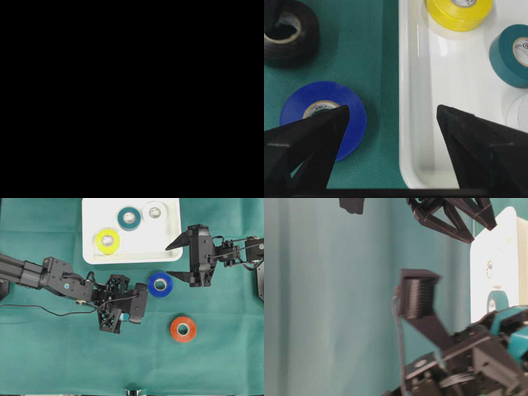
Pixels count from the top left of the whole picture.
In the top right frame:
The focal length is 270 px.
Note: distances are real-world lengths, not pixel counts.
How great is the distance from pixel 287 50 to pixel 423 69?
0.14 metres

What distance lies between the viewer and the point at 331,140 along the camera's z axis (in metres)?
0.13

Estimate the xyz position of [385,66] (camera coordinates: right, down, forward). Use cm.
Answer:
(-1.0, -3.8, 28.3)

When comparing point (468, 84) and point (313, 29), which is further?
point (468, 84)

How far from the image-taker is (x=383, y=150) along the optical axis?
0.26 metres

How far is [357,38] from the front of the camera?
28.8 cm

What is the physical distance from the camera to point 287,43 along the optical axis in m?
0.25

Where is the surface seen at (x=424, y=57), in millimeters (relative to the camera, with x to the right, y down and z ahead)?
(33, -49, 292)

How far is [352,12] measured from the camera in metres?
0.30

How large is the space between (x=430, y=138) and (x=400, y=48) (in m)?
0.09

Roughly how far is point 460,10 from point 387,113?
140mm

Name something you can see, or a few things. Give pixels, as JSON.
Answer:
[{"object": "blue roll", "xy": [323, 112]}]

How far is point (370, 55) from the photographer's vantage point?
0.933 feet

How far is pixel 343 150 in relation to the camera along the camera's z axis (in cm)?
23.1

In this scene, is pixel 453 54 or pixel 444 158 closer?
pixel 444 158

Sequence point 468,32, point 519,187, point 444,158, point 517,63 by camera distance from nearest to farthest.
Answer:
point 519,187 → point 444,158 → point 517,63 → point 468,32

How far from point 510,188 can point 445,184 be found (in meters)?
0.18

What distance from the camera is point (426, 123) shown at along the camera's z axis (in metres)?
0.27
